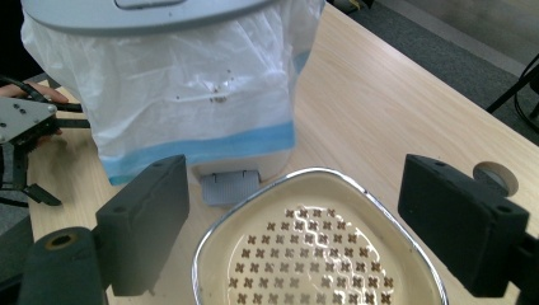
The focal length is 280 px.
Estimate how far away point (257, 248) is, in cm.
21.6
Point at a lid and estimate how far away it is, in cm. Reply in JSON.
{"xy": [81, 17], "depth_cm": 14.1}
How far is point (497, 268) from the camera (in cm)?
6.6
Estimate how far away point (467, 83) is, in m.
1.264
